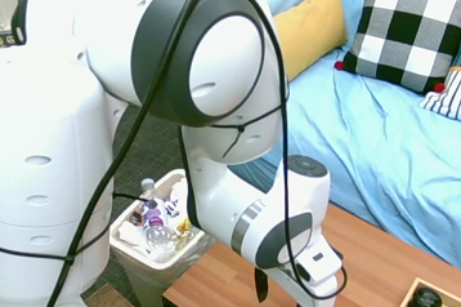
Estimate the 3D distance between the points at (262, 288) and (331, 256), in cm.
19.6
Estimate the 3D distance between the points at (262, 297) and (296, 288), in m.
0.136
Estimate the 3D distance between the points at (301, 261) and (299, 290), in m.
0.078
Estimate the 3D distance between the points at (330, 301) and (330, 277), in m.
0.042
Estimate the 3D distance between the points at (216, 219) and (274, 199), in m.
0.090
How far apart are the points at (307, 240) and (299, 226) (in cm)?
4.7
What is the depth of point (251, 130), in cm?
52.2
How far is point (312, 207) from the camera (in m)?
0.750
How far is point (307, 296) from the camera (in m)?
0.848
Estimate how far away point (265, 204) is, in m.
0.719
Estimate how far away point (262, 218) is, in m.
0.706
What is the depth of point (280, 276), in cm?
89.2
